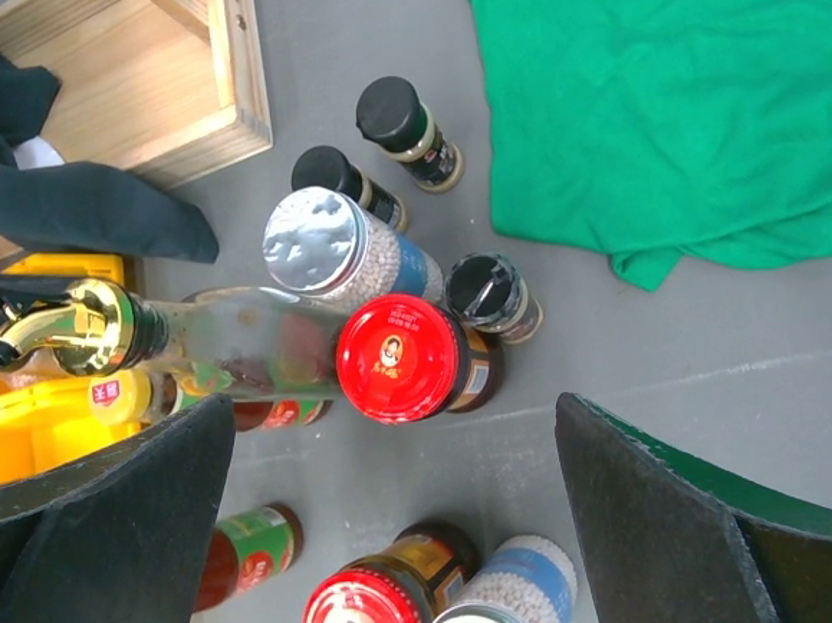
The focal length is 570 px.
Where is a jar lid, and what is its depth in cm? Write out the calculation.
Location: (397, 345)
Endpoints: (398, 294), (398, 422)
Size in pixels = 422 - 294 = 128 px
True size ~ 6.5 cm
Distance = focal length * true size / size in pixels = 570 * 6.5 / 128 = 28.9 cm
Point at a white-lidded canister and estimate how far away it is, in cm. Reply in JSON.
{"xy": [509, 620], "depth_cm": 24.6}
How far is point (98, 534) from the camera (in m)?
0.085
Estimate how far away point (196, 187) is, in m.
0.521
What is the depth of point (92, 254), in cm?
50.0
